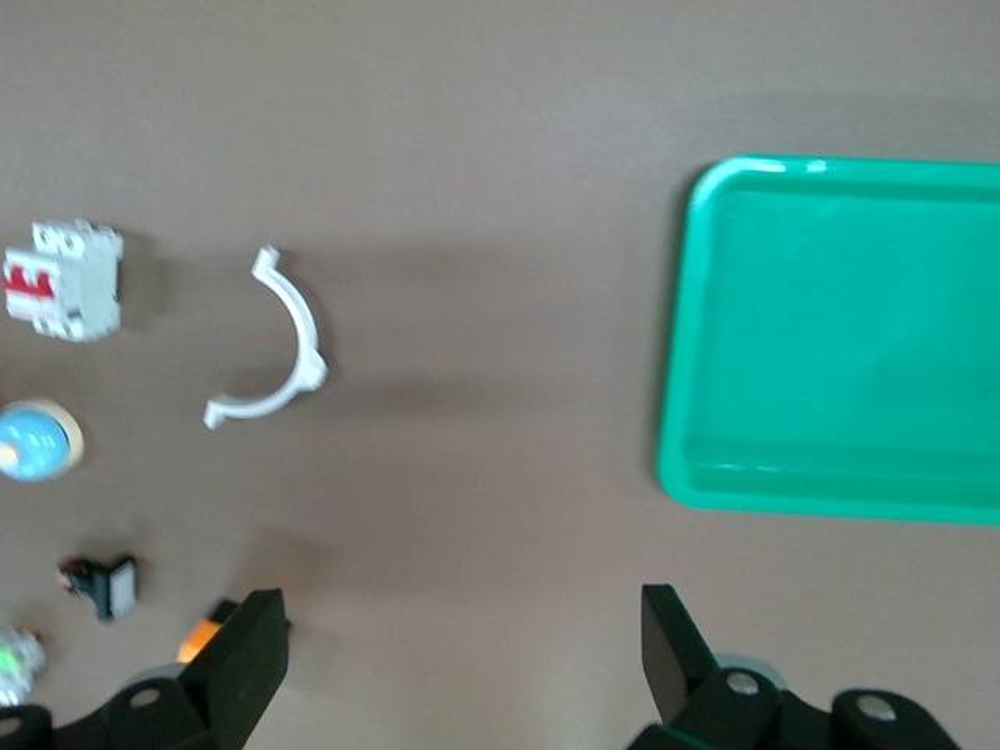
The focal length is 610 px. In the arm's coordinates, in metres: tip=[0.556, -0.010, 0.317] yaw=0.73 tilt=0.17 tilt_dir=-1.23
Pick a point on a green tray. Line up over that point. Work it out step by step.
Green tray: at (835, 375)
Where the gripper would land: (512, 342)
Error right in the picture ≈ 0.249 m
Error up in the picture ≈ -0.027 m
Picture right, in the arm's axes = (cos(yaw), sin(yaw)) = (cos(0.73), sin(0.73)) = (0.745, 0.667)
Picture up, in the arm's axes = (-sin(yaw), cos(yaw)) = (-0.667, 0.745)
Move = error right * picture right + error up * picture up = 0.249 * (0.745, 0.667) + (-0.027) * (-0.667, 0.745) = (0.204, 0.146) m
New position = tip + move = (0.556, -0.010) + (0.204, 0.146) = (0.760, 0.136) m
Distance to move = sqrt(0.204^2 + 0.146^2) = 0.251 m
Lined up before moving (within 0.02 m)? 0.251 >= 0.02, so no
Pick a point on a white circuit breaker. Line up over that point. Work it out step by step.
White circuit breaker: at (60, 285)
Where the gripper would land: (512, 342)
Error right in the picture ≈ -0.308 m
Error up in the picture ≈ 0.055 m
Picture right, in the arm's axes = (cos(yaw), sin(yaw)) = (cos(0.73), sin(0.73)) = (0.745, 0.667)
Picture up, in the arm's axes = (-sin(yaw), cos(yaw)) = (-0.667, 0.745)
Move = error right * picture right + error up * picture up = -0.308 * (0.745, 0.667) + 0.055 * (-0.667, 0.745) = (-0.266, -0.164) m
New position = tip + move = (0.556, -0.010) + (-0.266, -0.164) = (0.290, -0.174) m
Distance to move = sqrt((-0.266)^2 + (-0.164)^2) = 0.312 m
Lined up before moving (within 0.02 m)? 0.312 >= 0.02, so no
